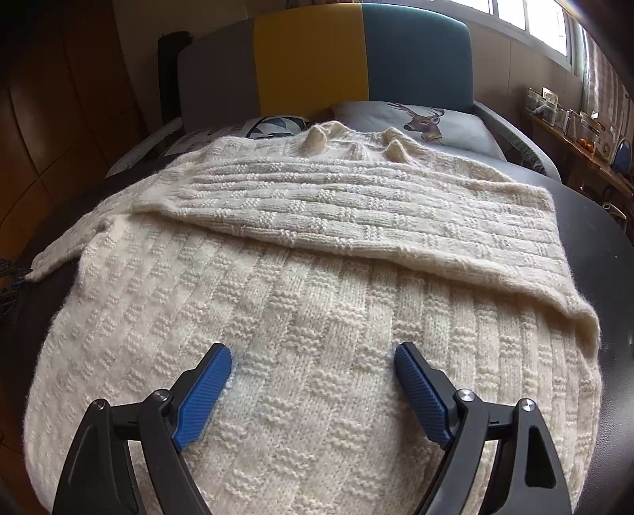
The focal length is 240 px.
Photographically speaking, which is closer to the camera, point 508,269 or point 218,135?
point 508,269

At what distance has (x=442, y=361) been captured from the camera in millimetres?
100

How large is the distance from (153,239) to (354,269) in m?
0.16

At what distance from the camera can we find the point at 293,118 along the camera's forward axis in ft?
2.17

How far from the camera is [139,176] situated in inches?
13.63

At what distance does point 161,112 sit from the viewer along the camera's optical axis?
764 mm

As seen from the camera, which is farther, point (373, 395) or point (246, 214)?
point (246, 214)

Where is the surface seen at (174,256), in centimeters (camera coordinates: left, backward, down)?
(10.1, -15.7, -1.3)

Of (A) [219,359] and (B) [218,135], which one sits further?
(B) [218,135]

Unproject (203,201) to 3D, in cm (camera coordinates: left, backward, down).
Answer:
(9.0, -17.9, -6.0)

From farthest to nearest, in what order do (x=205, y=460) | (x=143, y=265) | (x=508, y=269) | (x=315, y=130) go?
1. (x=315, y=130)
2. (x=143, y=265)
3. (x=508, y=269)
4. (x=205, y=460)

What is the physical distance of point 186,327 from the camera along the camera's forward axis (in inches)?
4.75

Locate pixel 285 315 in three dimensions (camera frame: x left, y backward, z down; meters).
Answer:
(0.014, -0.123, 0.021)

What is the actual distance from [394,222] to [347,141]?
17.0cm

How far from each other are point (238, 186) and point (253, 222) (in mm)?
61

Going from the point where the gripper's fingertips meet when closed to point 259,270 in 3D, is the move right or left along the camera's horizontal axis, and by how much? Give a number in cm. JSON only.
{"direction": "left", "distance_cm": 3.3}

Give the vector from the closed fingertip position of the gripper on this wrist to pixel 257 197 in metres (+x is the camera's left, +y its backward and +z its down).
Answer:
(0.043, -0.048, -0.096)

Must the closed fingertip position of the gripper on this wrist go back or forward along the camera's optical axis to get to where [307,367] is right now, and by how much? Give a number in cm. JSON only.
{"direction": "back", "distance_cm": 2.4}

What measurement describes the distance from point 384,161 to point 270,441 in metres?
0.24

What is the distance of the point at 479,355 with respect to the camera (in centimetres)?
9.8

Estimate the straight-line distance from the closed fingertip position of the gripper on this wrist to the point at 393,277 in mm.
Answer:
57

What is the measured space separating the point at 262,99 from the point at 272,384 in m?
0.89

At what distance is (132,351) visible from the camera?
0.11m

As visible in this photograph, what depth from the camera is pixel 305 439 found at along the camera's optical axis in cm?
8.4

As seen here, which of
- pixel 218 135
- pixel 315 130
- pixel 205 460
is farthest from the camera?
pixel 218 135

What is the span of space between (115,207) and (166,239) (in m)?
0.16

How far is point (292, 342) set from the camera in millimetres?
113
